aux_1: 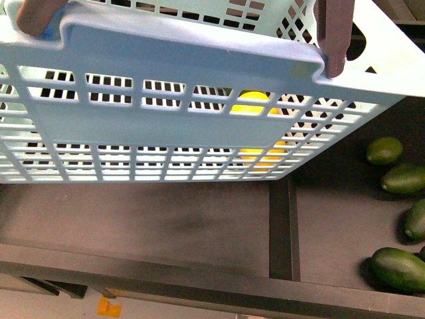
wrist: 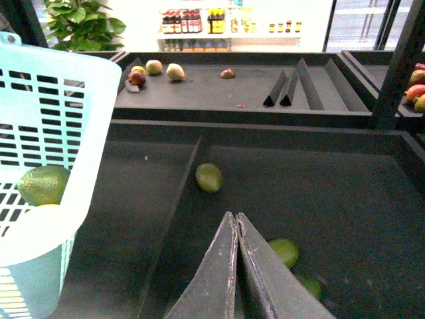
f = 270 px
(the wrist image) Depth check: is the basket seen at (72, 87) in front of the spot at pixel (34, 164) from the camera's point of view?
Yep.
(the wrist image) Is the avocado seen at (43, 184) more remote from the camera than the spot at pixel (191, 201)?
Nope.
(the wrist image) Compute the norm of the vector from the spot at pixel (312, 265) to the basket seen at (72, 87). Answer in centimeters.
49.7
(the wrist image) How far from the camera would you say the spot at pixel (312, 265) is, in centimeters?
49.8
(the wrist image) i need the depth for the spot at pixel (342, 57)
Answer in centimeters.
128.3
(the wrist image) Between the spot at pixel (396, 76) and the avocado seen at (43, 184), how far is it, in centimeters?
82.1
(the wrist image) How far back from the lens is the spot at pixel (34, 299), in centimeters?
23.3
